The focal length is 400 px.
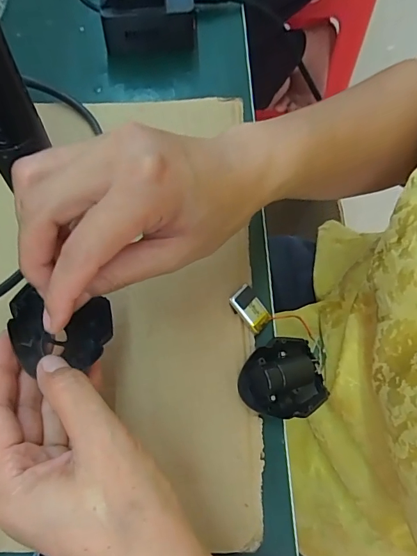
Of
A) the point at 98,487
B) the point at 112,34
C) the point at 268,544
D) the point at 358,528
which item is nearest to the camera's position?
the point at 98,487

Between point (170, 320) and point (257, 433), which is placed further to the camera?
point (170, 320)

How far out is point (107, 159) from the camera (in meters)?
0.191

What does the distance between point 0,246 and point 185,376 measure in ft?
0.606

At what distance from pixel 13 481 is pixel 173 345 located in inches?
6.04

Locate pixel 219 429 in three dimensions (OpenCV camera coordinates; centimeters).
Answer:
(0.7, 10.6, 26.1)

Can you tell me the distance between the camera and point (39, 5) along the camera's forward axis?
16.57 inches

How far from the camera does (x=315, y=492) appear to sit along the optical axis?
1.183 feet

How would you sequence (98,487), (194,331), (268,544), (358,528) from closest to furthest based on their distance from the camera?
1. (98,487)
2. (268,544)
3. (194,331)
4. (358,528)

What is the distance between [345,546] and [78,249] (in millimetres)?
361

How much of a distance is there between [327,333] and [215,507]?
0.207 m

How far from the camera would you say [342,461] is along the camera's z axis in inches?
13.33

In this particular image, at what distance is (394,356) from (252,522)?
14.3 centimetres

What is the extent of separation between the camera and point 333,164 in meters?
0.291

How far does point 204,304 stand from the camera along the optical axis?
0.301 m

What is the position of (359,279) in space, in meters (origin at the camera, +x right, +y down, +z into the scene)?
(0.140, 0.010, 0.405)

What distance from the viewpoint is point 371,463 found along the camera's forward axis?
321 millimetres

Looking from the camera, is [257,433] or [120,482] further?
[257,433]

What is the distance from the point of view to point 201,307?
300 millimetres

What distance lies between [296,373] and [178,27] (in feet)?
1.013

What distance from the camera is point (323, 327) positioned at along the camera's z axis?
1.315 ft

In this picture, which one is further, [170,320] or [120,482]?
[170,320]

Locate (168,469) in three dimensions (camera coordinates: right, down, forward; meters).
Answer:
(-0.027, 0.128, 0.245)
